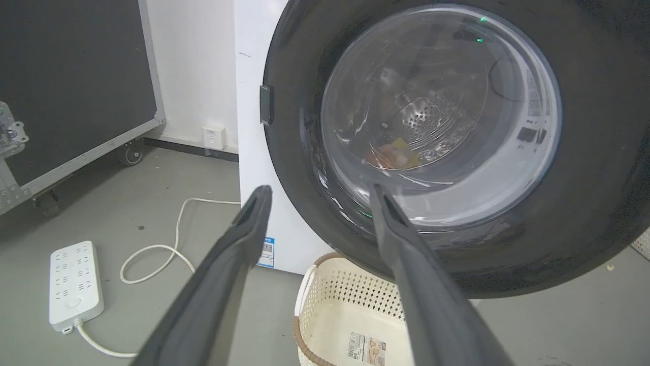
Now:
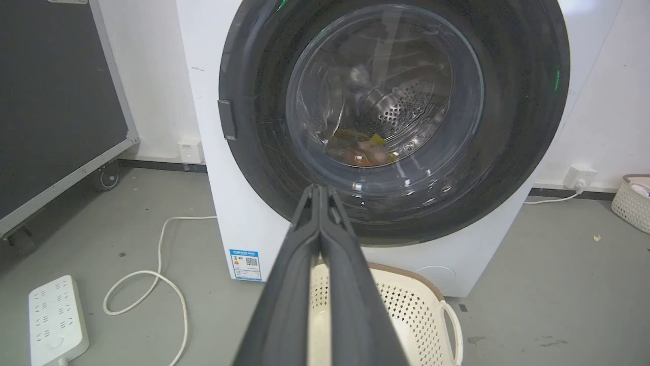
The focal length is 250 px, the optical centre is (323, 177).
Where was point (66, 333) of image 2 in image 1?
[84, 295]
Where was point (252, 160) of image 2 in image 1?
[284, 148]
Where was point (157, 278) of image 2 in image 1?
[173, 254]
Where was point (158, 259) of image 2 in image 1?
[176, 236]
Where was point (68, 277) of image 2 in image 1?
[89, 243]
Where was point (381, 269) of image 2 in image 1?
hidden
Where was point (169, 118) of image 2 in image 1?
[198, 103]
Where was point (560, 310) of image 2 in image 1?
[566, 333]
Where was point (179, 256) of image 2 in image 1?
[195, 236]
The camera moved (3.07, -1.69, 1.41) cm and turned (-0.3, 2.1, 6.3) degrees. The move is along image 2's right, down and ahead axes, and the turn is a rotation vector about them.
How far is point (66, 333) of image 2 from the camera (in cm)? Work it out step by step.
Match in image 1: (84, 295)
Lens distortion: too large to triangulate
Estimated depth: about 50.6 cm
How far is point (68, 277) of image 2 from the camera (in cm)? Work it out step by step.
Match in image 1: (89, 243)
Lens distortion: too large to triangulate
Estimated depth: about 62.7 cm
